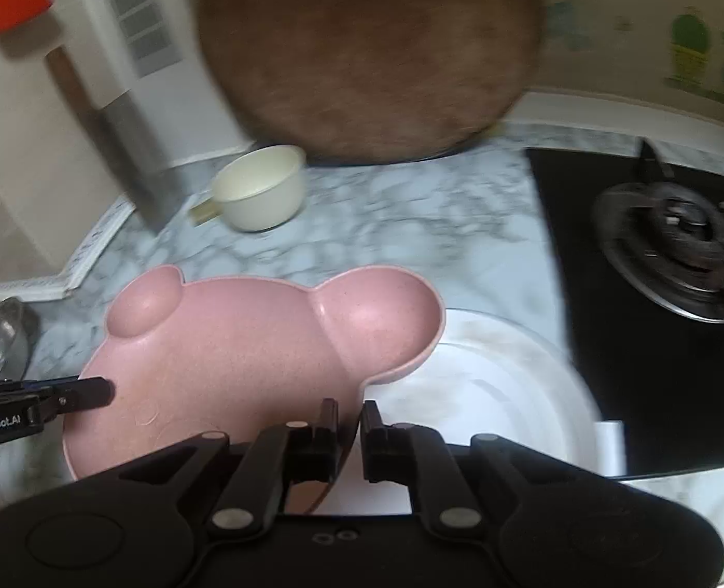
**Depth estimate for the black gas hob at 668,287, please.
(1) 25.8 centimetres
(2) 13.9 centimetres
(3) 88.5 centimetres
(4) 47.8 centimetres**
(1)

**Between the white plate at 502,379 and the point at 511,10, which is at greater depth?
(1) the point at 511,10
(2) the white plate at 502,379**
(1)

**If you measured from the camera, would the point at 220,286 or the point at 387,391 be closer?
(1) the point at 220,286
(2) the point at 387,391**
(1)

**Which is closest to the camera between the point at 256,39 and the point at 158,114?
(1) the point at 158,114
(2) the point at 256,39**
(2)

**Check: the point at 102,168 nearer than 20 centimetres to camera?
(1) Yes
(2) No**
(2)

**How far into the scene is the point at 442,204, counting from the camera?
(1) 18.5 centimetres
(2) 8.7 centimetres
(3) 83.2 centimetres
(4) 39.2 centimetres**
(4)

